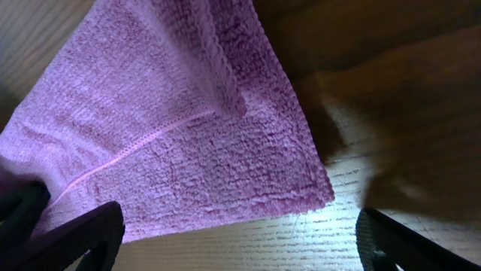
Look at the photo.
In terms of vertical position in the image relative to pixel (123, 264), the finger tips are further up.
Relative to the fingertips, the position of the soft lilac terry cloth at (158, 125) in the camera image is higher.
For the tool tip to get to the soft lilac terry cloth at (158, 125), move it 4.4 cm left, 2.0 cm up and 5.1 cm forward.
